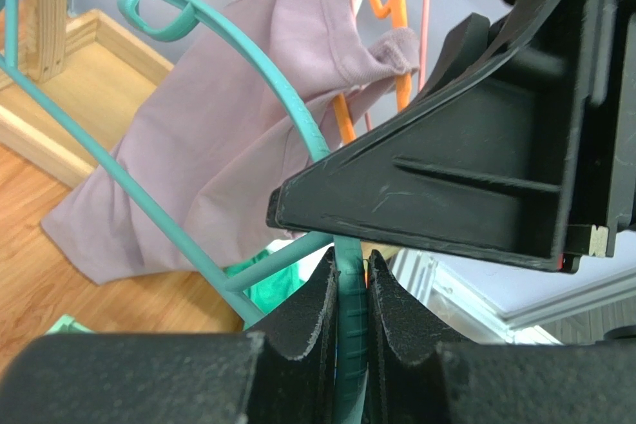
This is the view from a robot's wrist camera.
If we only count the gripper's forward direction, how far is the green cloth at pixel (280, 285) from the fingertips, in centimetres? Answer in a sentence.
The along-axis distance from the fingertips to the green cloth at pixel (280, 285) works out to 17.5 centimetres.
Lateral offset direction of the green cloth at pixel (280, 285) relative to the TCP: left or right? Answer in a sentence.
The green cloth at pixel (280, 285) lies to the gripper's left.
